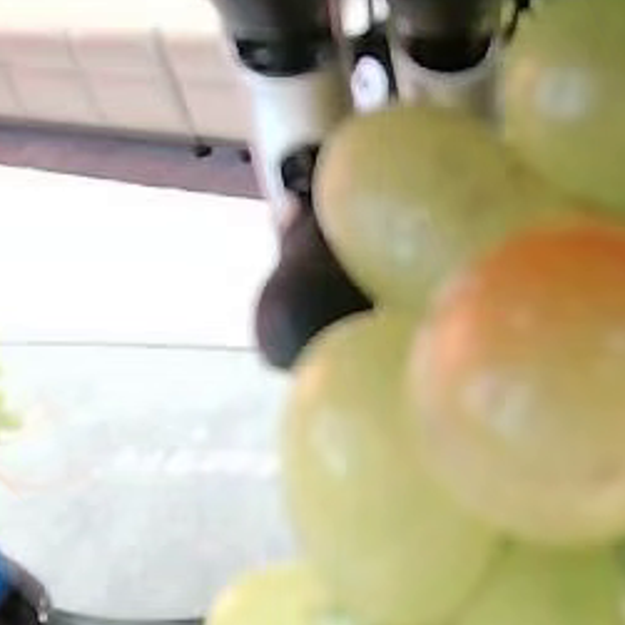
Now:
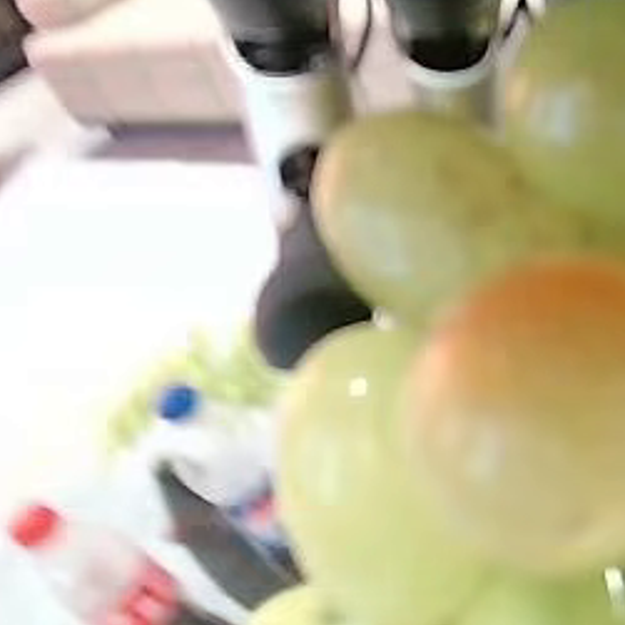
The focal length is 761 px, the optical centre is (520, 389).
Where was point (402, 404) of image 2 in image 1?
moved
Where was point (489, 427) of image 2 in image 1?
moved
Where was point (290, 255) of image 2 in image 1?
on the gripper
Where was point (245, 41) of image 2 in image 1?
on the gripper
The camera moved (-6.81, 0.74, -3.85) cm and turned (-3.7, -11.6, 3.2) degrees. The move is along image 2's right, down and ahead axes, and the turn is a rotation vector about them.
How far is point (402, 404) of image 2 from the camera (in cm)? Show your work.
Same point in image 1: it moved, so can't triangulate
Depth ≈ 7.3 cm
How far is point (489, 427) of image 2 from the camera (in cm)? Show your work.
Same point in image 1: it moved, so can't triangulate
Depth ≈ 6.1 cm
